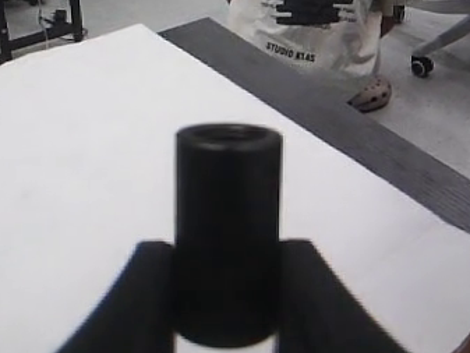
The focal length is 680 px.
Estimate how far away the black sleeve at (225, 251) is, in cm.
10.9
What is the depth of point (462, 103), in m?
1.998
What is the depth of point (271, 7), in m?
1.581
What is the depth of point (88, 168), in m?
0.561
